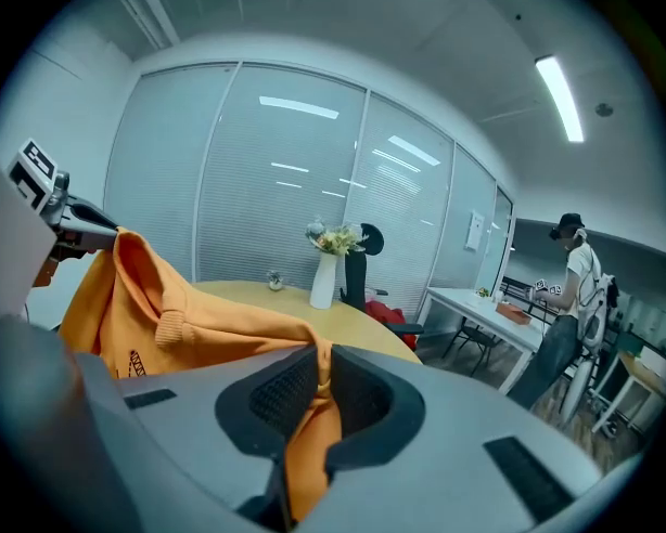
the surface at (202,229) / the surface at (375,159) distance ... 1434 millimeters
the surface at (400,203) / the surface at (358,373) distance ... 1510 millimeters
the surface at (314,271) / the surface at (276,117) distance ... 1205 millimeters
